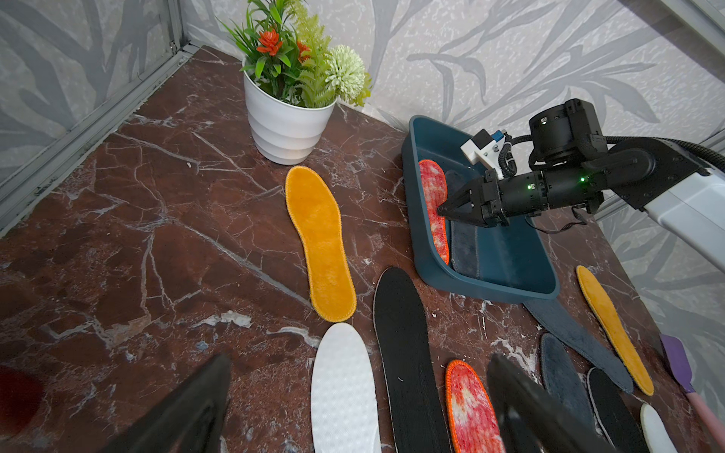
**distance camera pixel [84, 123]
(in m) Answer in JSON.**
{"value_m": 0.374}

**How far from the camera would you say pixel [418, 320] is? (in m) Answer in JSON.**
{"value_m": 0.349}

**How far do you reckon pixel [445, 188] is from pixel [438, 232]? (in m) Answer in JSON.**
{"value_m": 0.111}

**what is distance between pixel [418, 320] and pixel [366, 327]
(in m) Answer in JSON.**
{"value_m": 0.076}

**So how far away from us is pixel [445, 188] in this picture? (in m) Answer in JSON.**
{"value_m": 0.506}

